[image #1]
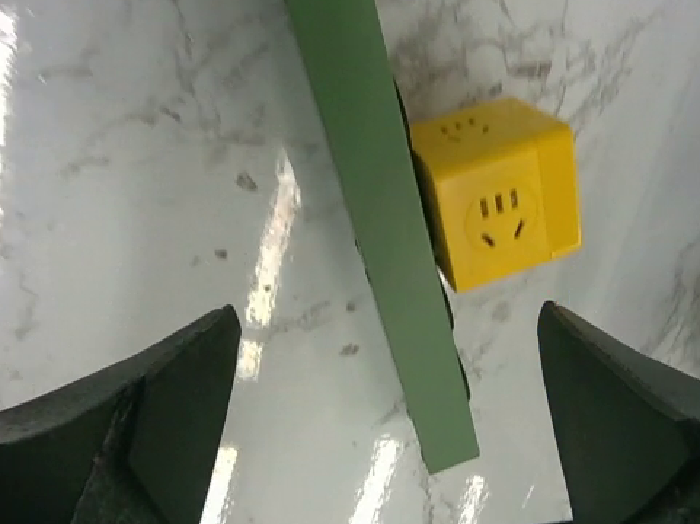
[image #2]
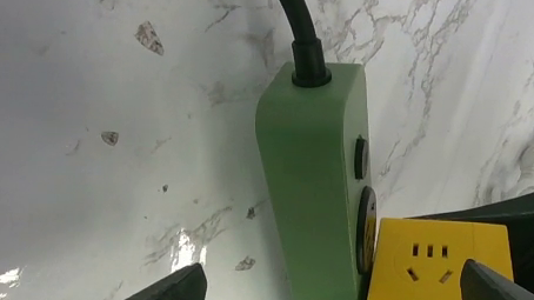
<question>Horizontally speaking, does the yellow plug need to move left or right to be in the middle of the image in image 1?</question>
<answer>left</answer>
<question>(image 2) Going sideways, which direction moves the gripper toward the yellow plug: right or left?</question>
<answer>right</answer>
